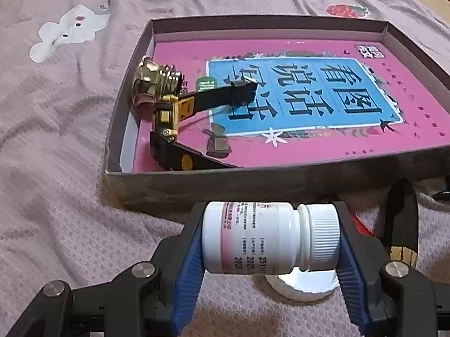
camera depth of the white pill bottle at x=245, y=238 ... 9.5 centimeters
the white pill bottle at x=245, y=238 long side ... 4.5 centimeters
